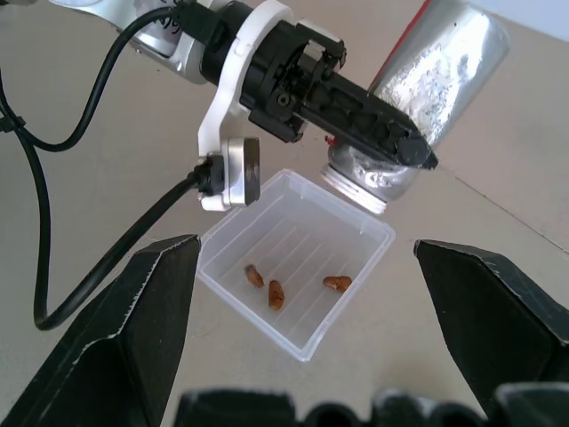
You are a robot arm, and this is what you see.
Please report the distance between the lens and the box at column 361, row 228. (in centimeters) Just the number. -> 27.2
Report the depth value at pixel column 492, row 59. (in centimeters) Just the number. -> 16.4
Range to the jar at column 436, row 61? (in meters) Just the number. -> 0.166
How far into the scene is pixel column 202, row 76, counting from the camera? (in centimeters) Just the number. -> 19.3
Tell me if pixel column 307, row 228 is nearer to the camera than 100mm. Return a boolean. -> False
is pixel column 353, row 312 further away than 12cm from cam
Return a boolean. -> True
